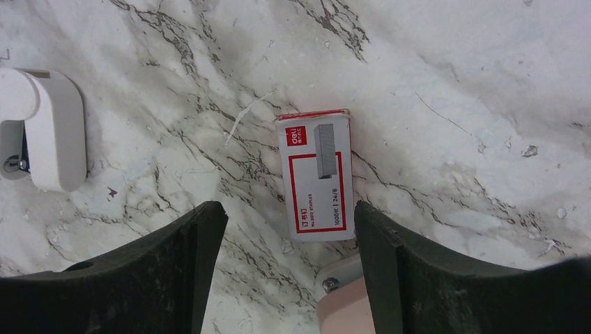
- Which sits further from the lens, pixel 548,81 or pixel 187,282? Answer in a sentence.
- I think pixel 548,81.
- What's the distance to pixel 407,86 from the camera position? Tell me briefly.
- Looks like 6.2 in.
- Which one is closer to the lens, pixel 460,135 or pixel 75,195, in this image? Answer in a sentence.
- Pixel 460,135 is closer.
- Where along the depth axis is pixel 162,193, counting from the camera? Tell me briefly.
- 7.3 in from the camera.
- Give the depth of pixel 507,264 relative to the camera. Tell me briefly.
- Depth: 7.0 in.
